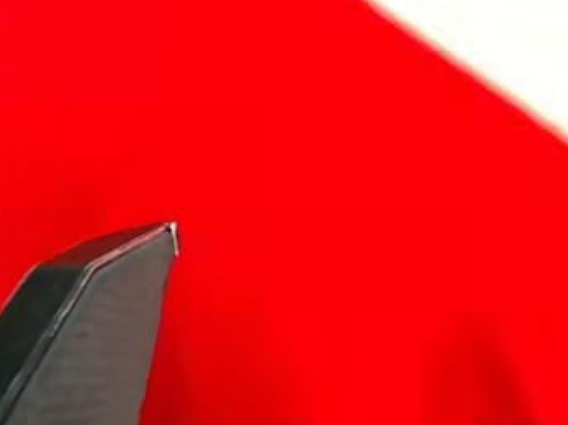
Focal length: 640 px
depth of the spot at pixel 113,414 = 8.0 centimetres
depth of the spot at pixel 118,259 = 8.1 centimetres
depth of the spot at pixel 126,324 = 8.4 centimetres
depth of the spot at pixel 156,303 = 9.5 centimetres
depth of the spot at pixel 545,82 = 19.3 centimetres
